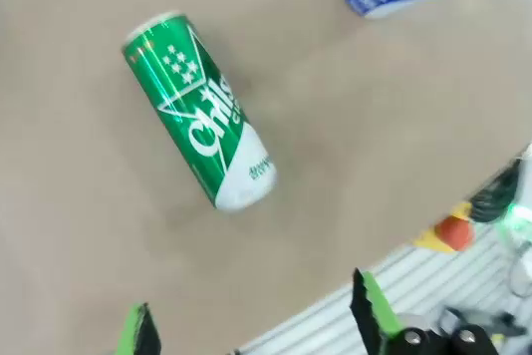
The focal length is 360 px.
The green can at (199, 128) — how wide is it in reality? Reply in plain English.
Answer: Maybe 49 mm.
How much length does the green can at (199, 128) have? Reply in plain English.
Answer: It's 137 mm long.
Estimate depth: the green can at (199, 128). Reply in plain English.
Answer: The green can at (199, 128) sits about 223 mm away.
